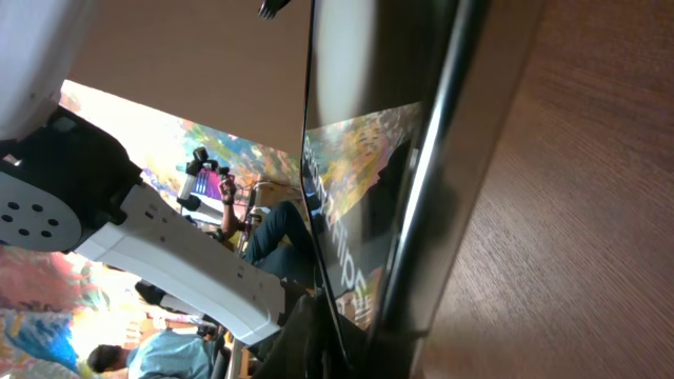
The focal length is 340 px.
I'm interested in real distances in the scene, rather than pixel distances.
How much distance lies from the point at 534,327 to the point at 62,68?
0.38m

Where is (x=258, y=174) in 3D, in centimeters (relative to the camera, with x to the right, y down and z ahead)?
(-55.9, -10.5, 254.0)

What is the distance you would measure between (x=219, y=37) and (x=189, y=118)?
0.19 m

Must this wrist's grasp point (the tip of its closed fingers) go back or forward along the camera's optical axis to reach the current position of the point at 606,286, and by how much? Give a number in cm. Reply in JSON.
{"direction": "forward", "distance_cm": 12.3}

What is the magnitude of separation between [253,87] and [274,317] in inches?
22.03

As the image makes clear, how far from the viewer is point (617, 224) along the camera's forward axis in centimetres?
22.1

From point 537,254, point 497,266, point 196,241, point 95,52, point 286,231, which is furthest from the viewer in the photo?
point 286,231

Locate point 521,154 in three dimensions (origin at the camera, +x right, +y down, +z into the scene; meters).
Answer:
(0.172, -0.031, 0.311)

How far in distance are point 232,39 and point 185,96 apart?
6.34 inches

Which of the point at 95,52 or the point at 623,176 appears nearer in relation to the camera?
the point at 623,176

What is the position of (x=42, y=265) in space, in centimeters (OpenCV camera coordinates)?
(-224.1, 59.6, 260.4)

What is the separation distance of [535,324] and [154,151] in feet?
8.34

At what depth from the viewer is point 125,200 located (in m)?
0.28

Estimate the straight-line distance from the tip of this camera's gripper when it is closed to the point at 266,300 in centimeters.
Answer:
28.4

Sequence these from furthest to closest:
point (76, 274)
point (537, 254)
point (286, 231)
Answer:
1. point (76, 274)
2. point (286, 231)
3. point (537, 254)

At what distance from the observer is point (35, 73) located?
0.20 metres

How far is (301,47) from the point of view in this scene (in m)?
0.74

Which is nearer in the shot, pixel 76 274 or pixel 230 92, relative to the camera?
pixel 230 92

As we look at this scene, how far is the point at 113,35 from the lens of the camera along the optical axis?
67.6 cm

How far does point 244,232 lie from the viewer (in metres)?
1.98

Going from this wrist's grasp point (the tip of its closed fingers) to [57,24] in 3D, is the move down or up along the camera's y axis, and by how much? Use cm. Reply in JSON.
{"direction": "up", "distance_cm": 12.8}

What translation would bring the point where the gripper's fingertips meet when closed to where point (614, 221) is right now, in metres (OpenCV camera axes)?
(0.186, -0.013, 0.129)

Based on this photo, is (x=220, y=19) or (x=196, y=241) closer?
(x=196, y=241)

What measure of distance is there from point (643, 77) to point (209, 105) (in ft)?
2.42

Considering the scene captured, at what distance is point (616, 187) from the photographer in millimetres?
228

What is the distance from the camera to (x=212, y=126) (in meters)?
0.79

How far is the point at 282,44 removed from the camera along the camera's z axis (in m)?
0.73
